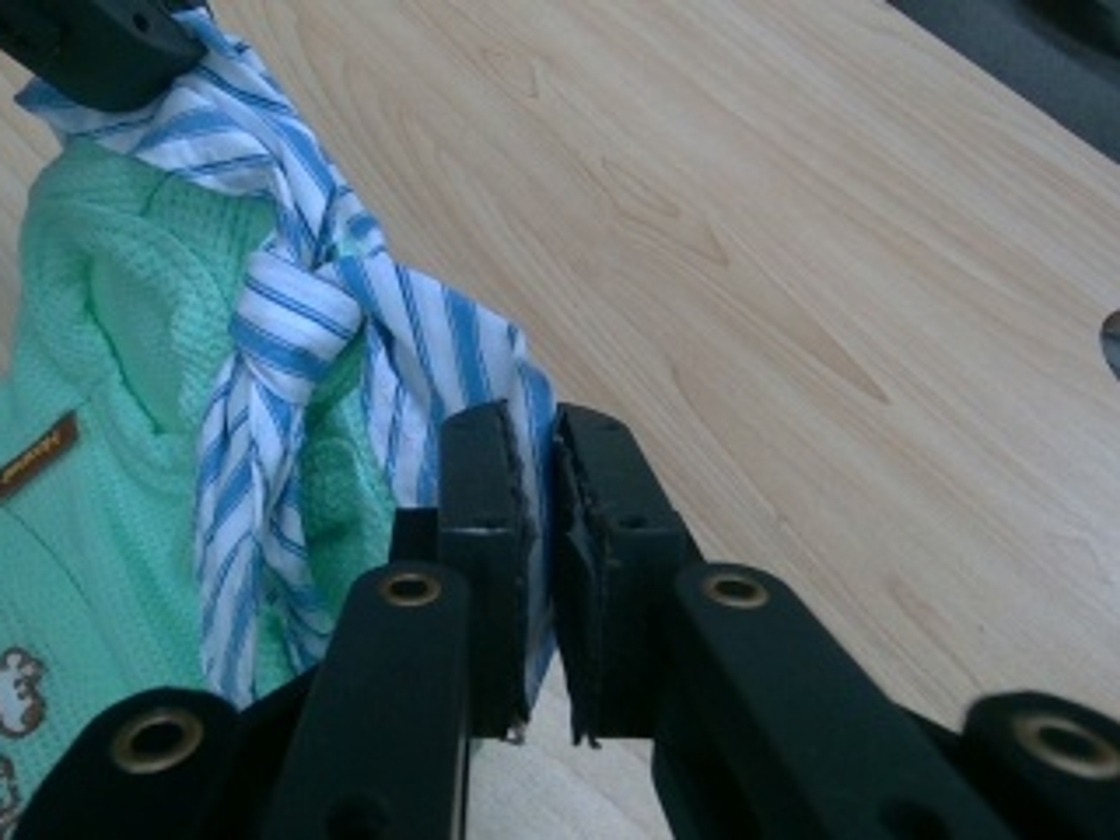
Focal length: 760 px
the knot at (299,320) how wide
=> approx. 1.5 centimetres
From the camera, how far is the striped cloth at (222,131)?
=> approx. 11.2 centimetres
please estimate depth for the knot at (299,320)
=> approx. 10.0 centimetres
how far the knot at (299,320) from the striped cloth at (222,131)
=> approx. 3.5 centimetres
